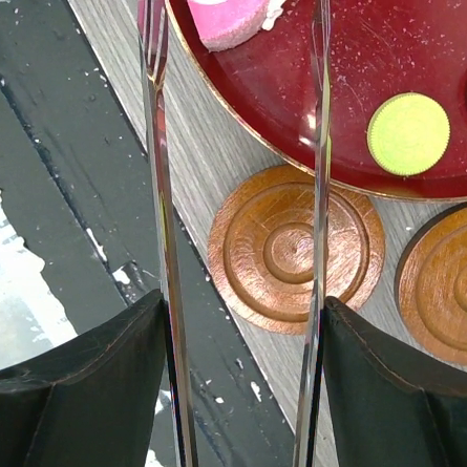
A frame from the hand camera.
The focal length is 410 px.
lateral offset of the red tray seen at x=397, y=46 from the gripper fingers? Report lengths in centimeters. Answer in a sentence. The lateral offset of the red tray seen at x=397, y=46 from the gripper fingertips is 8.3 cm right.
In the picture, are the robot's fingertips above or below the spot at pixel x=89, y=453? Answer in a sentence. The robot's fingertips appear above the spot at pixel x=89, y=453 in the picture.
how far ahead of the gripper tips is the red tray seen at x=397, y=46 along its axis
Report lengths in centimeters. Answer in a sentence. Along where the gripper points, the separation between its tips and the red tray seen at x=397, y=46 is 14.8 cm.
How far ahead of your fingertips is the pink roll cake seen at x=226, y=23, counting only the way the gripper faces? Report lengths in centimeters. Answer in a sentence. To be level with the pink roll cake seen at x=226, y=23, the gripper must still advance 12.7 cm.
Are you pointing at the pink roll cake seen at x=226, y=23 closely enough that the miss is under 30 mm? no
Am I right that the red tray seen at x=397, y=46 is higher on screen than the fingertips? Yes.
